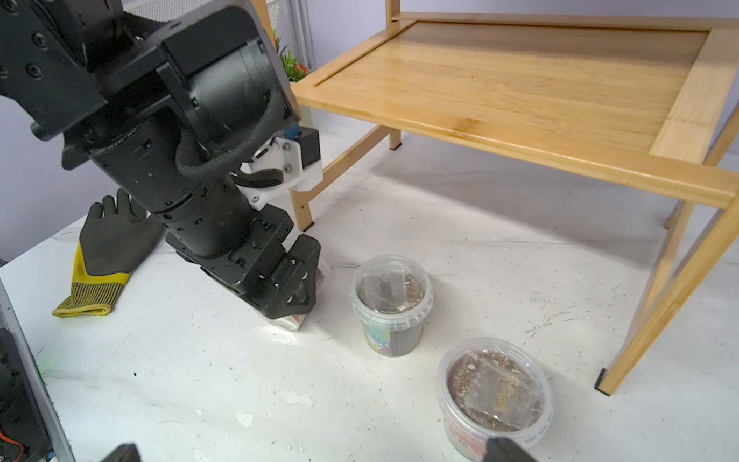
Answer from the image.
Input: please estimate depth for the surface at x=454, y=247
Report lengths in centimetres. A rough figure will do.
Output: approximately 44 cm
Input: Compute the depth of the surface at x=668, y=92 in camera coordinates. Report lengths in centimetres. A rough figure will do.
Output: approximately 28 cm
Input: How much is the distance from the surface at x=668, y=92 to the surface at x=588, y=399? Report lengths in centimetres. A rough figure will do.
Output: approximately 21 cm
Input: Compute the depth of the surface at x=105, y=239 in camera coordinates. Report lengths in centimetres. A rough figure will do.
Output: approximately 46 cm
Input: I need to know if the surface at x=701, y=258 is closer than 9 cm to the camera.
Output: nope
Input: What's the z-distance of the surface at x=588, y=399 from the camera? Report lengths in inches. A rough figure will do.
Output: approximately 12 in
